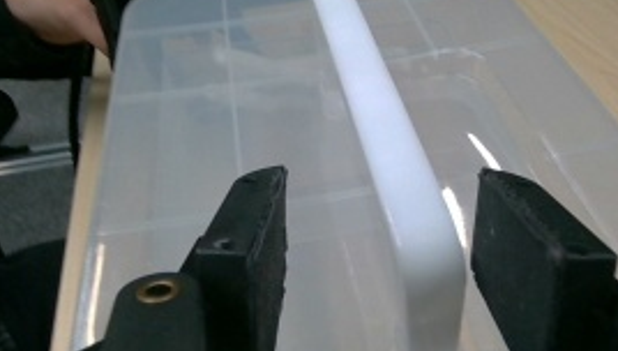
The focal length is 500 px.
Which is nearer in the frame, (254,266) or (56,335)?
(254,266)

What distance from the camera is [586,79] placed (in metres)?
0.459

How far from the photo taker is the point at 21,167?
4.617 ft

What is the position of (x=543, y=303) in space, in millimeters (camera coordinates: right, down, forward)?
(35, 19, 73)

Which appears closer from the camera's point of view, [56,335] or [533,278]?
[533,278]

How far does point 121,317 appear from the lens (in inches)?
2.51

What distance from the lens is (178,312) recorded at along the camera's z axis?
6.4 centimetres

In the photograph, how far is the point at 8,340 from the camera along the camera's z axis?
379 millimetres

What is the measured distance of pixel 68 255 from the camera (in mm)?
368

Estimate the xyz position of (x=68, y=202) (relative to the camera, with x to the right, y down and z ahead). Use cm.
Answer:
(-62.4, 6.8, 132.2)

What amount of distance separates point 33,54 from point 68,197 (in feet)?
3.275

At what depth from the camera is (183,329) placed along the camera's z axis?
61mm

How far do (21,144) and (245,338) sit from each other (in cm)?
162.3

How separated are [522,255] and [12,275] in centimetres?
44.0

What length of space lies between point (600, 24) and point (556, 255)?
556 millimetres

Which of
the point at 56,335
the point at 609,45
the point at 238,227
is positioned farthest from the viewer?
the point at 609,45

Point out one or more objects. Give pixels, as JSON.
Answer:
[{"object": "white handle", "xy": [386, 158]}]

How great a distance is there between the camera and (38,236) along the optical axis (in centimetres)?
125.6
